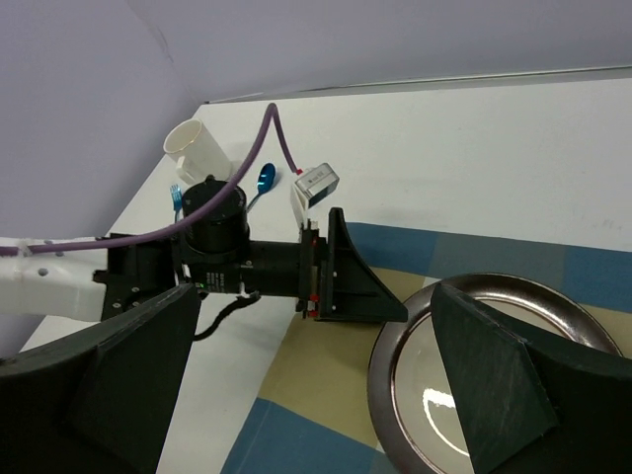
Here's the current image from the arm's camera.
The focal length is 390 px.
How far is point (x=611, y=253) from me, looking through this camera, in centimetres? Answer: I'd say 38.8 centimetres.
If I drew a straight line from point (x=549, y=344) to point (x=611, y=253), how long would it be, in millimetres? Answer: The distance is about 394 millimetres.
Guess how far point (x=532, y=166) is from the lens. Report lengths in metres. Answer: Roughly 0.486 metres.
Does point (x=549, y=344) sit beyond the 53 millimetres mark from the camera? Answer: yep
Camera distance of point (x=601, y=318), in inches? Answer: About 14.1 inches.
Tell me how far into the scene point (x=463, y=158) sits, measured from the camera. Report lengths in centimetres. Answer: Point (x=463, y=158) sits about 53.9 centimetres away.
